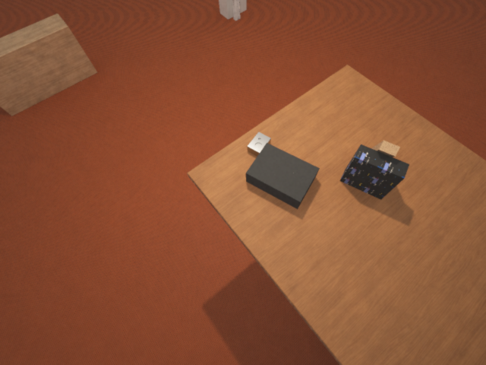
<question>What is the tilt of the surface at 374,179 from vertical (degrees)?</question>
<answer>0</answer>
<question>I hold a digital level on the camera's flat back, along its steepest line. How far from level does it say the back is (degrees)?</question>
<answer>26</answer>
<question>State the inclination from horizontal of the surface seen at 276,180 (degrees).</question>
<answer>0</answer>
